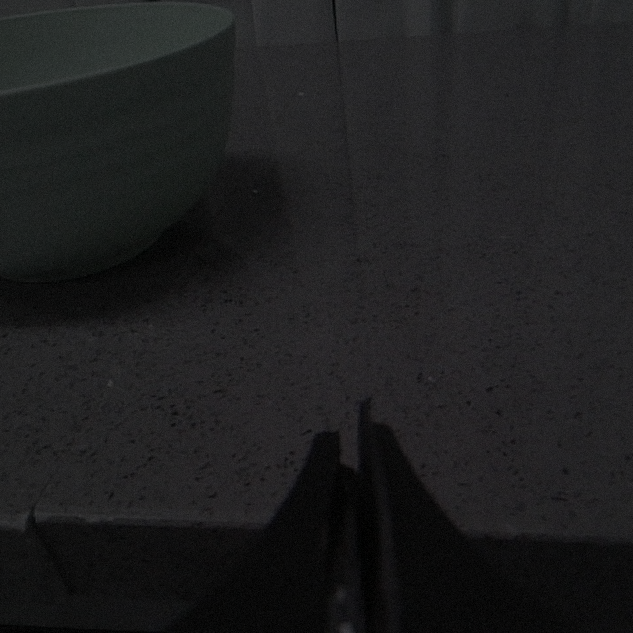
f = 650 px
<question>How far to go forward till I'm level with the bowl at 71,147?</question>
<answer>roughly 13.4 cm</answer>
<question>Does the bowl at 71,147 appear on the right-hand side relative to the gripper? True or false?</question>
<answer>false</answer>
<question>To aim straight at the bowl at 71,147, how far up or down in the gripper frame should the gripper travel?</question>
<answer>up by 4.1 cm</answer>
